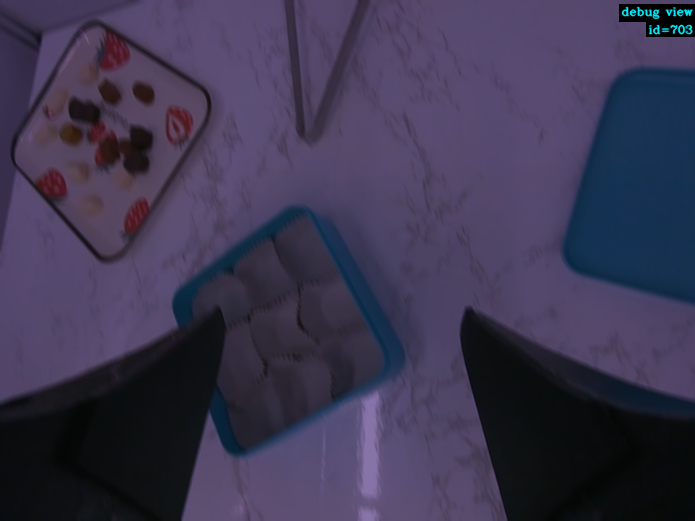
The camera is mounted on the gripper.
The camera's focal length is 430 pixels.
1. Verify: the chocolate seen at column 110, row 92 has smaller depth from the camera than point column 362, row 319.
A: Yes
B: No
B
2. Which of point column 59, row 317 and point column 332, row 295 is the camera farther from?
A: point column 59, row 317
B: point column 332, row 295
A
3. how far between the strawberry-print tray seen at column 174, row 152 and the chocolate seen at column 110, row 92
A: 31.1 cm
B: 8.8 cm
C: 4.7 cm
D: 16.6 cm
D
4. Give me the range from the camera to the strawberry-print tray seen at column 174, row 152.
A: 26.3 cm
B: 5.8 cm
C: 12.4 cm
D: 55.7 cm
D
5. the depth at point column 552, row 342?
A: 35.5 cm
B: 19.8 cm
A
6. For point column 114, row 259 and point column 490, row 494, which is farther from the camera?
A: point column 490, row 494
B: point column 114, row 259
B
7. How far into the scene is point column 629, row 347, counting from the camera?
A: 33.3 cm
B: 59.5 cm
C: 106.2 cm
A
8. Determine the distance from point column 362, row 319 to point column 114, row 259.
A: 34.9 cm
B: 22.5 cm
A
